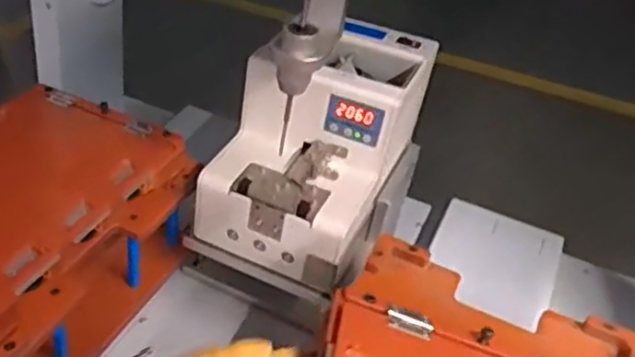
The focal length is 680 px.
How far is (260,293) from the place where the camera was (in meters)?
0.657

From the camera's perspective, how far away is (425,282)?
54.4 cm

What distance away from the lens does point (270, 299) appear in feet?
2.153

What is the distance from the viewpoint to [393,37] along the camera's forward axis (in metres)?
0.615

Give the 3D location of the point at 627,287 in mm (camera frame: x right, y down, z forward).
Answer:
(316, 115, 784)

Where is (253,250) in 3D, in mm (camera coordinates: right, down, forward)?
(-53, 60, 558)

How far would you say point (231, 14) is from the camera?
2.747ft

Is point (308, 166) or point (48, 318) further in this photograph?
point (308, 166)

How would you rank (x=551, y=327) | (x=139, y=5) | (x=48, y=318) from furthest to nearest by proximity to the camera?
(x=139, y=5), (x=551, y=327), (x=48, y=318)

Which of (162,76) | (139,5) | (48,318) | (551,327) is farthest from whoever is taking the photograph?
(162,76)

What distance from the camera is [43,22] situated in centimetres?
68.3

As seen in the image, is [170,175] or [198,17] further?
[198,17]

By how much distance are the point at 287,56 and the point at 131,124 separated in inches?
7.06

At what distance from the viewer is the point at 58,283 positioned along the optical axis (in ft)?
1.523

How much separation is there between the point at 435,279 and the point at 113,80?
1.673 feet

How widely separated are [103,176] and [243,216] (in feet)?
0.386

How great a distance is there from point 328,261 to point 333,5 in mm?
193

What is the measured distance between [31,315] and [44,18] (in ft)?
1.196

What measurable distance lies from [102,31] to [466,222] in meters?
0.467

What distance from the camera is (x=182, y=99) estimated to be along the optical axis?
92.0 centimetres

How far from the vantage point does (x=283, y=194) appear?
0.541 m

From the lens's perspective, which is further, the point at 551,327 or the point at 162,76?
the point at 162,76

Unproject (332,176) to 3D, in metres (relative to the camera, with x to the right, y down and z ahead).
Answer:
(0.010, -0.002, 0.570)
